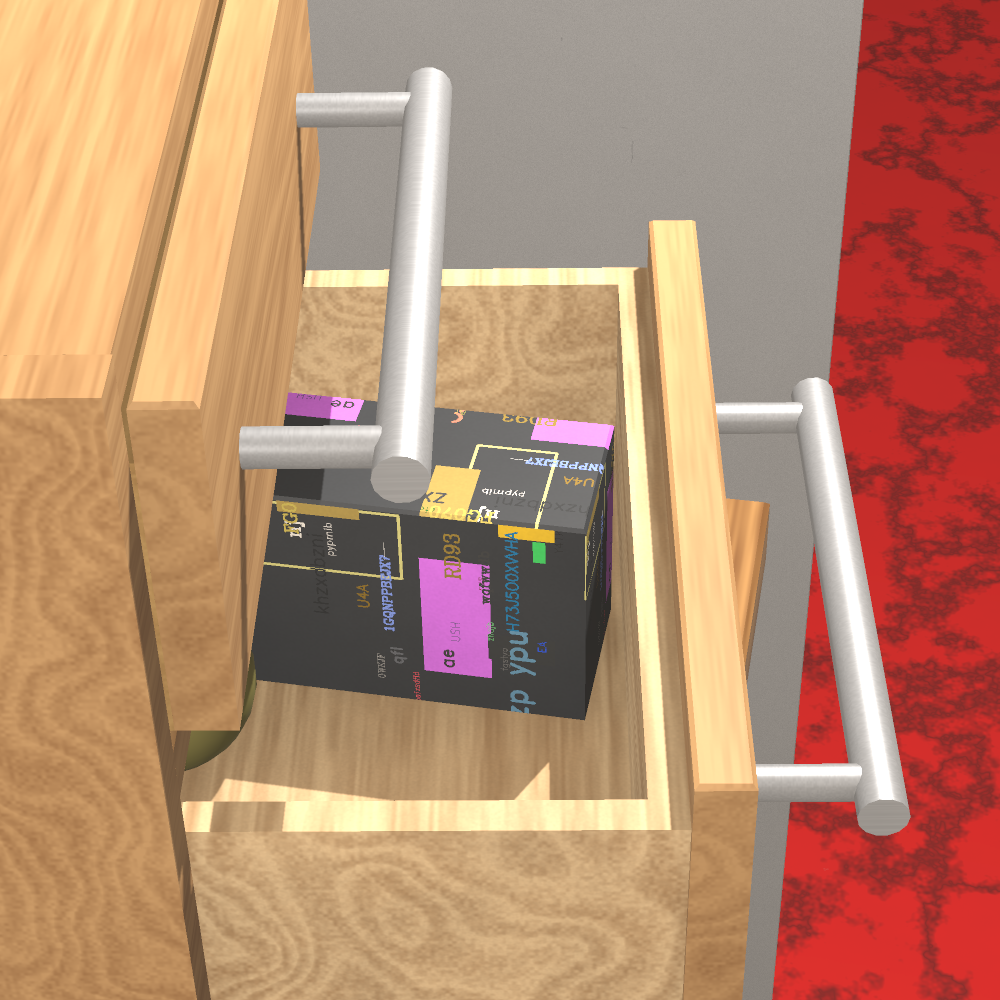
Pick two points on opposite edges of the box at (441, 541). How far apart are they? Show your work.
True span: about 7.0 cm
Opposite edges: (422, 699), (457, 410)
Span in pixels = sqrt((457 - 422)^2 + (699 - 410)^2) = 291 px
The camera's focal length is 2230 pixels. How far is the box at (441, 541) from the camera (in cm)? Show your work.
Distance = focal length * true span / span in pixels = 2230 * 7.0 / 291 = 53.6 cm
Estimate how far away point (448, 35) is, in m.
0.99
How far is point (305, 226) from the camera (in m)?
0.53
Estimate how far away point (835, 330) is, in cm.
210.4
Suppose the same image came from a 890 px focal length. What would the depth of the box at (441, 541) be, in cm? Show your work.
Distance = focal length * true span / span in pixels = 890 * 7.0 / 291 = 21.4 cm
